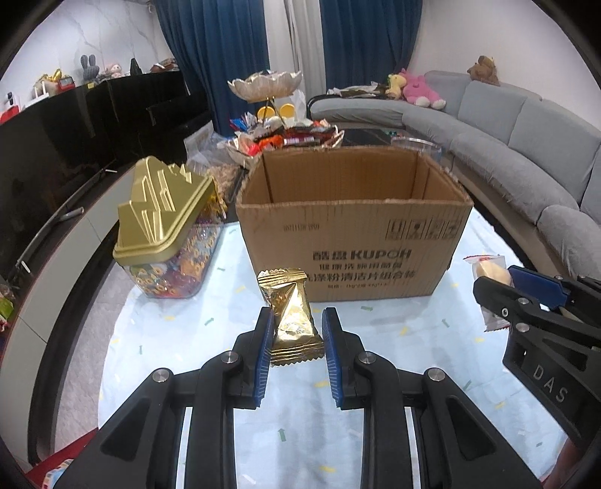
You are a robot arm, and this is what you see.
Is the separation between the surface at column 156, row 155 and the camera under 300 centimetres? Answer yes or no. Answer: Yes
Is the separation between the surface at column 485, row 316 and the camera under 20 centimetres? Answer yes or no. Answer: Yes
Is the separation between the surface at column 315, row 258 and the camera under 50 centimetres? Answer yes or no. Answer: Yes
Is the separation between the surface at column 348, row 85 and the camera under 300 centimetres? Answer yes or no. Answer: Yes
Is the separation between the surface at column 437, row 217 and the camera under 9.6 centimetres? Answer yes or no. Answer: No
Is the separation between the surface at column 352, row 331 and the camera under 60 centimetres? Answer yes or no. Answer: Yes
